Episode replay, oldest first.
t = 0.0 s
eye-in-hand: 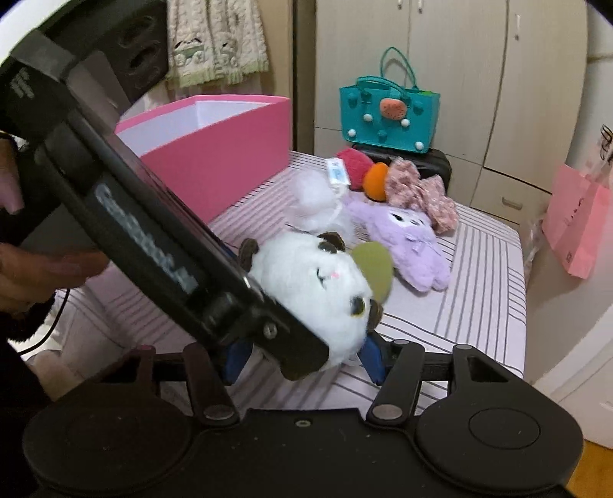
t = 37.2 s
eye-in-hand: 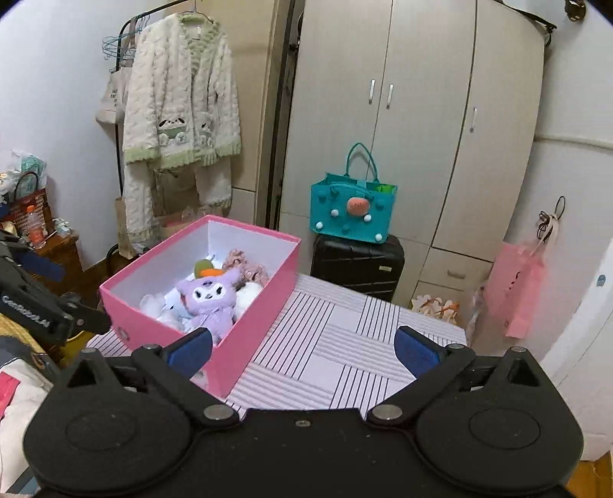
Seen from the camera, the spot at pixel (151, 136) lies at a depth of 0.795 m.
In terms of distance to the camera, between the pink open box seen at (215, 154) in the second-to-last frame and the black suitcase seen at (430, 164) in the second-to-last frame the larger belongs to the black suitcase.
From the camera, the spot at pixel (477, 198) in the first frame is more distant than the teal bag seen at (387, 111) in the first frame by 0.230 m.
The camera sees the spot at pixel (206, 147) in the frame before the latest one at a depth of 0.252 m.
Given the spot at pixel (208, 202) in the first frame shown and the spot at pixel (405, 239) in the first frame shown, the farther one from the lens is the spot at pixel (208, 202) in the first frame shown.
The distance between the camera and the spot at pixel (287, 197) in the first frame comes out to 0.349 m.
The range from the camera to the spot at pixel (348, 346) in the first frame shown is 0.123 m.
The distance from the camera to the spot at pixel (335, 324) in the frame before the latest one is 0.122 m.
